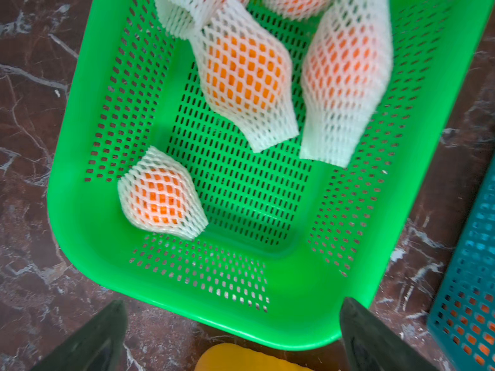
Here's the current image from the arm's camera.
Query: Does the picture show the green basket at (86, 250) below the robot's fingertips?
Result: no
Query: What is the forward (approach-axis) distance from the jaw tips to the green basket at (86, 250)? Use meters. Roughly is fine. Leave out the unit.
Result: 0.07
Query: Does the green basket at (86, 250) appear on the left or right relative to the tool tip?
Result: left
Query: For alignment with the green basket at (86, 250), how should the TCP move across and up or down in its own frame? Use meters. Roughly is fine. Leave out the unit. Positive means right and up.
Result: (-0.11, -0.03)
